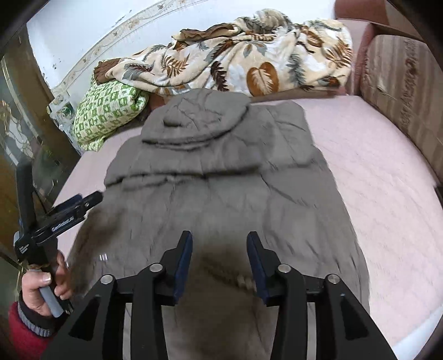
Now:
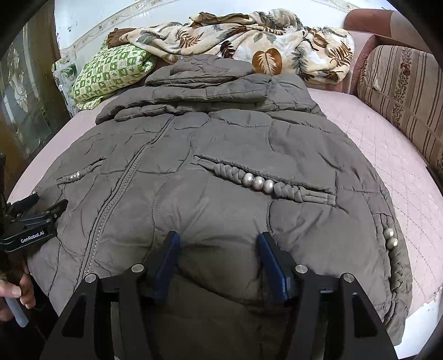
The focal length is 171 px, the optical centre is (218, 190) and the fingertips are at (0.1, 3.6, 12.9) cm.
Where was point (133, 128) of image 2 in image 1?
[141, 206]
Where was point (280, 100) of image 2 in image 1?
[277, 159]
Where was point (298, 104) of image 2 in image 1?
[296, 161]
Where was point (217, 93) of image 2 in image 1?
[212, 166]
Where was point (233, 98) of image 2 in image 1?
[228, 171]
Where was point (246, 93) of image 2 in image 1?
[241, 164]
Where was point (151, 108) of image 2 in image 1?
[153, 180]
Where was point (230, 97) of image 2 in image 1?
[225, 169]
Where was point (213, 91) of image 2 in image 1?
[207, 163]
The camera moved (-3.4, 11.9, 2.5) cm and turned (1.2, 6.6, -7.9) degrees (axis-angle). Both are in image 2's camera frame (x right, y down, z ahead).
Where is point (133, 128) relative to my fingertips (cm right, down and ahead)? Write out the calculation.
Match in image 1: (141, 206)
Lens distortion: too large to triangulate
Estimated depth: about 25.4 cm
Right of the camera: about -14.7 cm
Down from the camera: about -10.7 cm
Offset = (right, down, depth) - fingertips = (-14.7, -10.7, 25.4) - (0.1, 3.6, 12.9) = (-14.8, -14.3, 12.5) cm
Between the fingers? no
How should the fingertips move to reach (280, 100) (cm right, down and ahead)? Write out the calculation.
Match in image 1: (277, 159)
Lens distortion: too large to triangulate
Estimated depth: about 24.4 cm
Right of the camera: about 10.3 cm
Down from the camera: about -15.1 cm
Offset = (right, down, depth) - fingertips = (10.3, -15.1, 24.4) - (0.1, 3.6, 12.9) = (10.2, -18.7, 11.5) cm
Between the fingers? no
